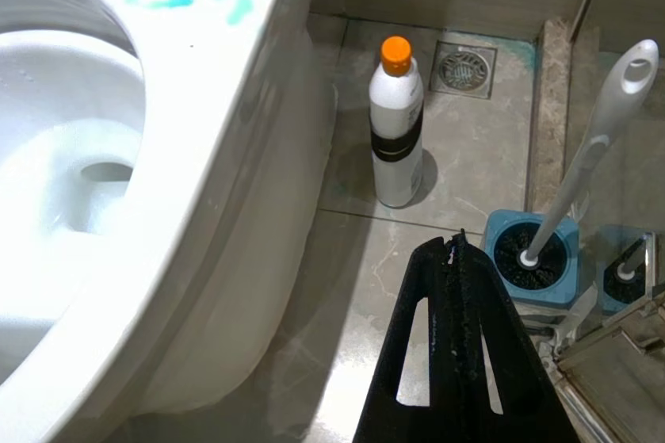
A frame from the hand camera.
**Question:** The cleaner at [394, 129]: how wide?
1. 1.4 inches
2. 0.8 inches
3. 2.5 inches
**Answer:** 3

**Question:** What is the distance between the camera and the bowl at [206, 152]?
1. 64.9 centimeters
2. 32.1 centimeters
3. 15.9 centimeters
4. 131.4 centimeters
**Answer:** 2

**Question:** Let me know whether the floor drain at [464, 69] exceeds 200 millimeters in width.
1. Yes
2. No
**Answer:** 2

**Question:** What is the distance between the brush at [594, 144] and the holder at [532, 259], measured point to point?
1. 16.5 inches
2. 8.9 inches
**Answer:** 2

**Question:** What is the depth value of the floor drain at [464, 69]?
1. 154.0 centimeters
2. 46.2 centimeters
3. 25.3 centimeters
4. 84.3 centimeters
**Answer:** 4

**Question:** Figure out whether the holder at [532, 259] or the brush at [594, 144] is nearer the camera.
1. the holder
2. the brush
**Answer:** 2

